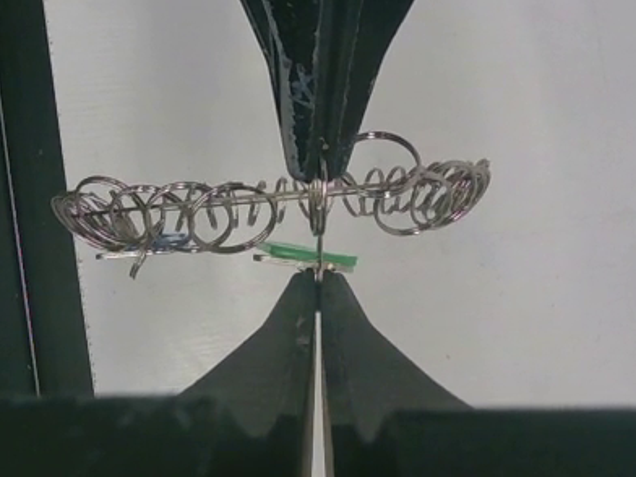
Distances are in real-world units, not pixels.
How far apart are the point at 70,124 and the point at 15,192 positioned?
0.059 metres

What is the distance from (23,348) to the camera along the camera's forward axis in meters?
0.424

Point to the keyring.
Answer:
(210, 206)

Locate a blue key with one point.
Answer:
[167,240]

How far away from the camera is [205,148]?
0.457 m

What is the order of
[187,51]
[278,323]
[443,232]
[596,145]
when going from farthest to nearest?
[596,145], [443,232], [187,51], [278,323]

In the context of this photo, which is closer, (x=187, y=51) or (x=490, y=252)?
(x=187, y=51)

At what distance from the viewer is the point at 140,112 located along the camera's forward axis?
1.464 ft

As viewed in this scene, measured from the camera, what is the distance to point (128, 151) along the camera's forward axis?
444 mm

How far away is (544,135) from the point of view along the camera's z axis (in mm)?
524

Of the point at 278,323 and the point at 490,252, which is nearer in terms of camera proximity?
the point at 278,323

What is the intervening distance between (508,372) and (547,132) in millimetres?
201

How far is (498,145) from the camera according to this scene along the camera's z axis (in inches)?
20.21

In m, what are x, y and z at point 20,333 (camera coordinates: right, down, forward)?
(-0.198, 0.063, 0.424)

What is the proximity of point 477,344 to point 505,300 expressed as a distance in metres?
0.042

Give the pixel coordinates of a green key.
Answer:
(309,255)

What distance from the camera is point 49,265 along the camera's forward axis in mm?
431

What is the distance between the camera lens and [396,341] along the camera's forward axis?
0.490 metres

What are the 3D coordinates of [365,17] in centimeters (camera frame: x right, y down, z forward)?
(0.9, -4.0, 11.2)

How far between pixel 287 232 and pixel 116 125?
144 millimetres
